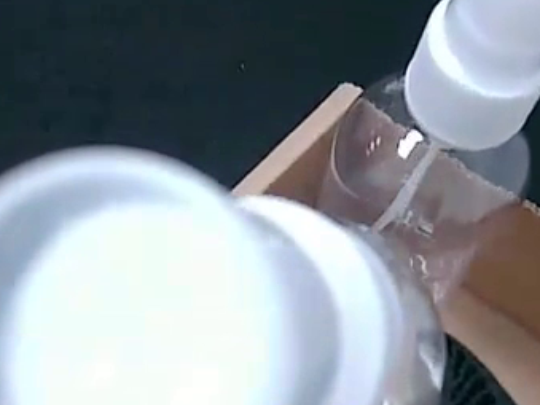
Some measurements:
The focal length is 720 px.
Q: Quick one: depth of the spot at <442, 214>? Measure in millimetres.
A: Around 140 mm.
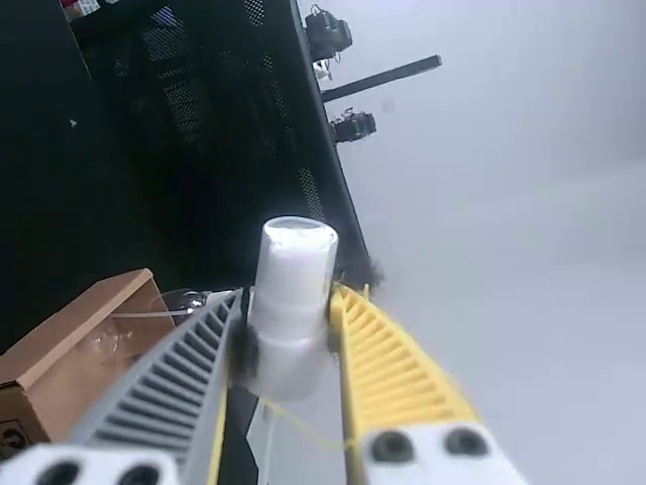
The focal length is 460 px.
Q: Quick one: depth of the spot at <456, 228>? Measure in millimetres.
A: Around 1585 mm.
